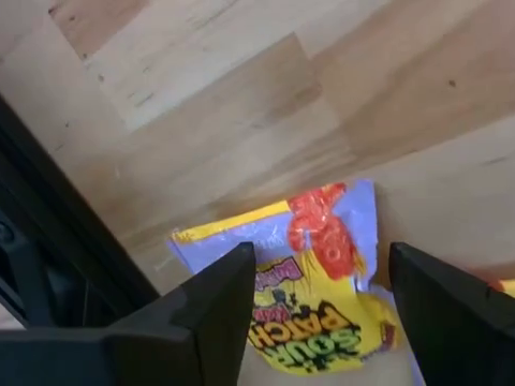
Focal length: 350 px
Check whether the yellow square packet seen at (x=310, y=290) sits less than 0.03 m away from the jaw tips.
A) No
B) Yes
B)

